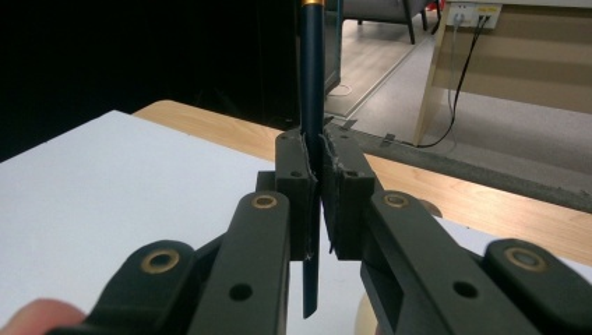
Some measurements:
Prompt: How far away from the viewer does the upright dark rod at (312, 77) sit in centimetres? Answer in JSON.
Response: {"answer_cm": 9.1}

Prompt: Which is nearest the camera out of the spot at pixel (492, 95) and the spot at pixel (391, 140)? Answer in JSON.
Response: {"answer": "spot at pixel (492, 95)"}

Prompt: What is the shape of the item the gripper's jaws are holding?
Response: It is long, thin and straight, like a rod.

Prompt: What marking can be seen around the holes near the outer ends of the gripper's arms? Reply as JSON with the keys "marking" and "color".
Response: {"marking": "ring", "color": "gold"}

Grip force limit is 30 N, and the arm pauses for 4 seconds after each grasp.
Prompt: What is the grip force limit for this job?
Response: 30 N

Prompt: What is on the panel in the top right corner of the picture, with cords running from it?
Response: It is a set of electrical outlets with cords plugged in.

